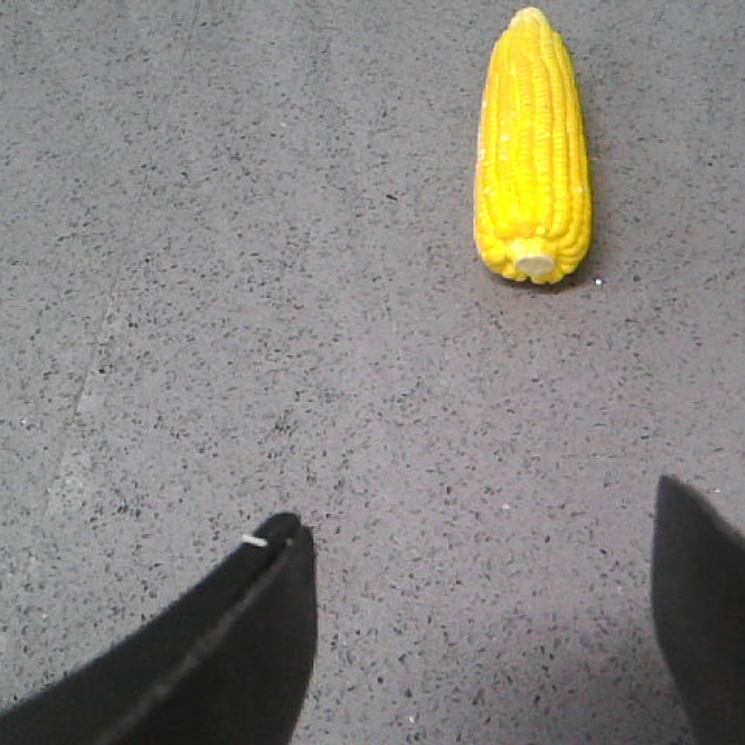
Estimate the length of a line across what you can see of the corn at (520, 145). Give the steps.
Actual size ≈ 5.0 cm
Endpoints: (477, 145), (587, 145)
Size in pixels = 587 - 477 = 110 px
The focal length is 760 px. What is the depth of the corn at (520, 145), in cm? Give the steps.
Distance = focal length · actual size / size in pixels = 760 · 5.0 / 110 = 34.5 cm
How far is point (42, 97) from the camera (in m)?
0.420
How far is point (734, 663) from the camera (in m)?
0.087
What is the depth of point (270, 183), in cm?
38.3
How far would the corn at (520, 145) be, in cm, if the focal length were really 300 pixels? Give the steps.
Distance = focal length · actual size / size in pixels = 300 · 5.0 / 110 = 13.6 cm
